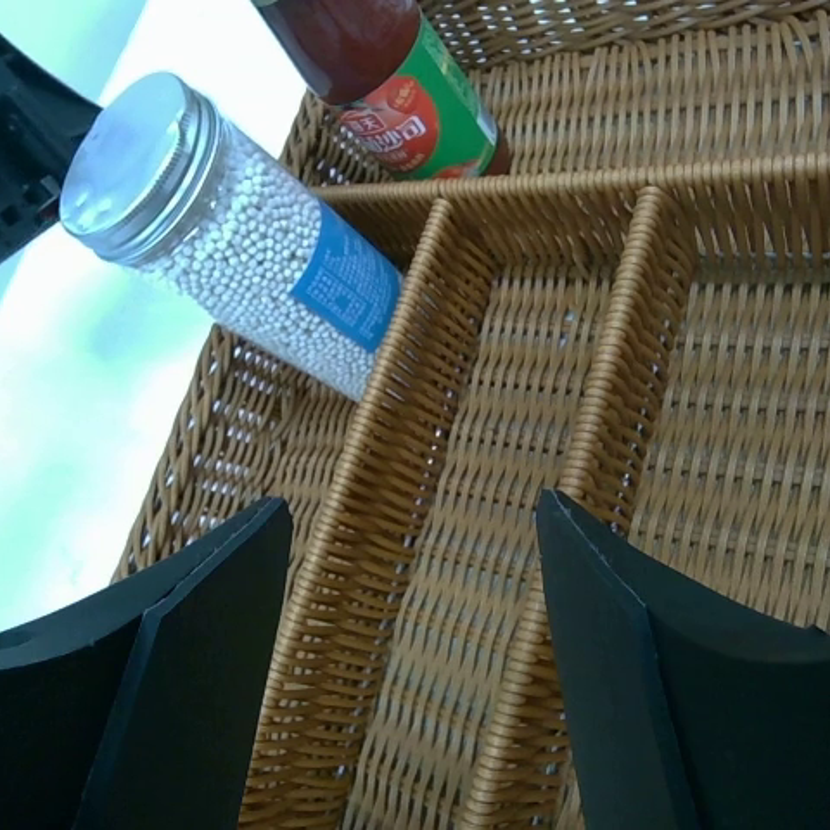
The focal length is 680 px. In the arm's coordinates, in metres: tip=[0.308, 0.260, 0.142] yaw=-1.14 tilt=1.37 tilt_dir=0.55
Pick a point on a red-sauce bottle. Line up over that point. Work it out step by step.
Red-sauce bottle: at (369, 56)
Spot straight below the gripper: (593, 597)
Gap right in the picture ~ -0.027 m
Gap up in the picture ~ 0.184 m
Picture right, in the arm's axes = (cos(yaw), sin(yaw)) = (cos(-1.14), sin(-1.14)) = (0.418, -0.909)
Picture up, in the arm's axes = (-sin(yaw), cos(yaw)) = (0.909, 0.418)
Move = gap right * picture right + gap up * picture up = -0.027 * (0.418, -0.909) + 0.184 * (0.909, 0.418) = (0.156, 0.101) m
Target = tip + move = (0.308, 0.260) + (0.156, 0.101) = (0.464, 0.361) m
Length of the move = sqrt(0.156**2 + 0.101**2) = 0.186 m
Lined up before the move (within 0.02 m)? 0.186 >= 0.02, so no
